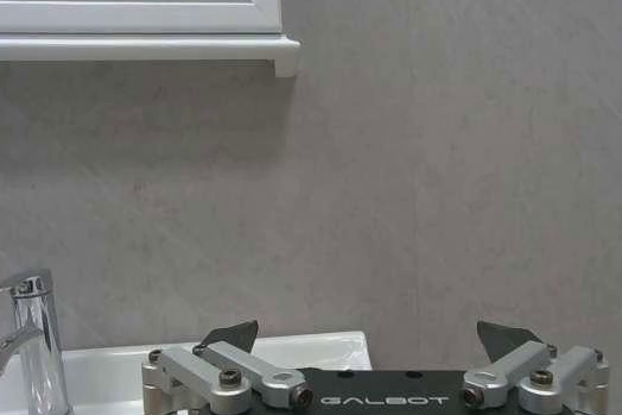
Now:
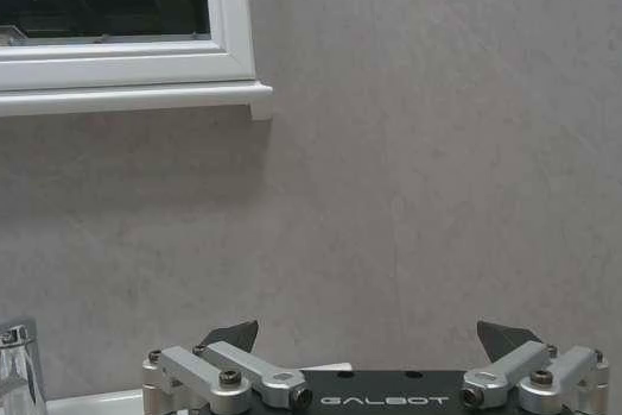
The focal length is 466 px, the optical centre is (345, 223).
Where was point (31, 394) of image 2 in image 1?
[47, 343]
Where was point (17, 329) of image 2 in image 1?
[33, 280]
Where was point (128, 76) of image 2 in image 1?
[149, 24]
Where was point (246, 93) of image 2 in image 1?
[270, 47]
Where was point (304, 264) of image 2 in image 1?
[322, 229]
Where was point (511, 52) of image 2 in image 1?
[552, 17]
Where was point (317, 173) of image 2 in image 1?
[340, 136]
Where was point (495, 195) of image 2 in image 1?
[523, 169]
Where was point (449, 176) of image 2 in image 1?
[477, 146]
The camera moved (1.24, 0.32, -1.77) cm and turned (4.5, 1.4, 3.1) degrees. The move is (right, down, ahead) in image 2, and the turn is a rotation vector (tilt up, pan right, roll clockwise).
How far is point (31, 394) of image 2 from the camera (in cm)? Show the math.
In image 1: (47, 343)
Lens distortion: small
Corrected for the turn = (47, 343) rotated by (-4.5, -1.4, -3.1) degrees = (31, 402)
Shift in y = 402 - 394 = 8 px, too small to triangulate
Depth ≈ 53.1 cm
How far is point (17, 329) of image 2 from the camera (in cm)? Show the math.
In image 1: (33, 280)
Lens distortion: small
Corrected for the turn = (33, 280) rotated by (-4.5, -1.4, -3.1) degrees = (16, 337)
Shift in y = 337 - 329 = 8 px, too small to triangulate
Depth ≈ 52.1 cm
